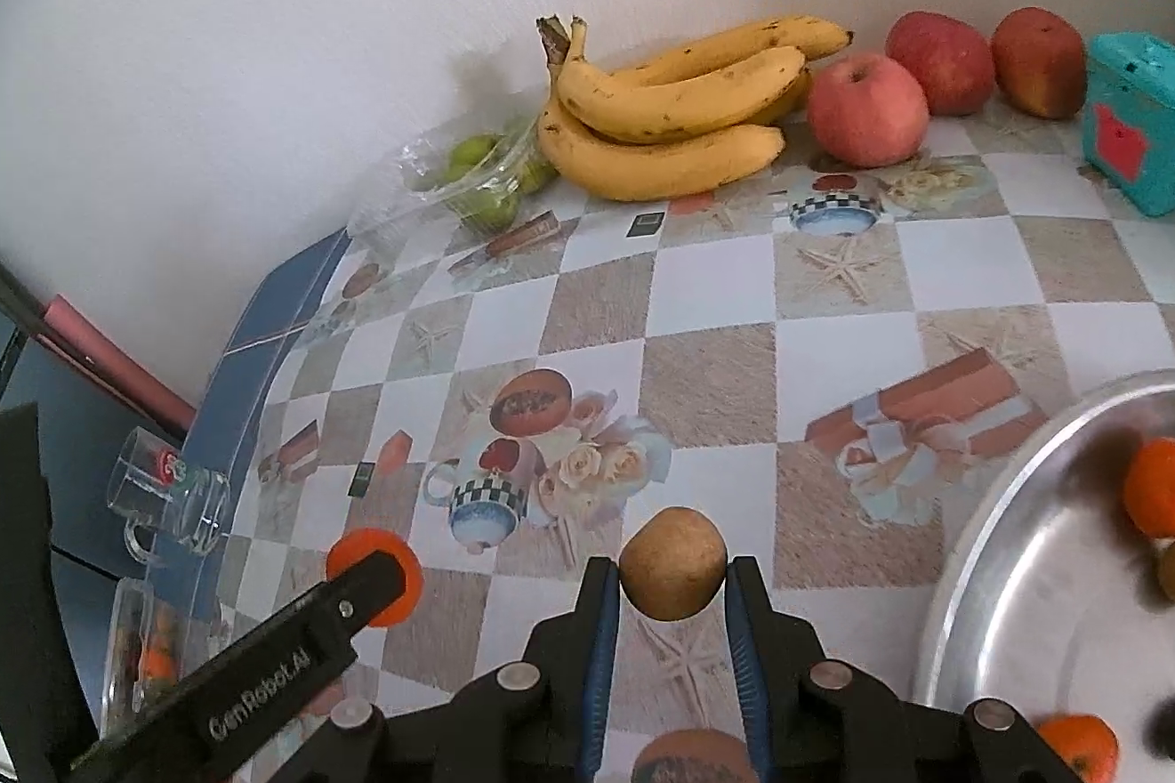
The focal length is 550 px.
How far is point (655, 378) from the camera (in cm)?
26.4
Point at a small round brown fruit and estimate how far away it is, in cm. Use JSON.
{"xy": [672, 562], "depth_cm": 11.7}
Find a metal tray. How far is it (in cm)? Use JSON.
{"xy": [978, 579], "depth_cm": 15.2}
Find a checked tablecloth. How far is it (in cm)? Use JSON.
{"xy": [713, 382], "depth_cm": 25.1}
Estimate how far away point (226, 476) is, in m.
0.408
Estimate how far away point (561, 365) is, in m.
0.292
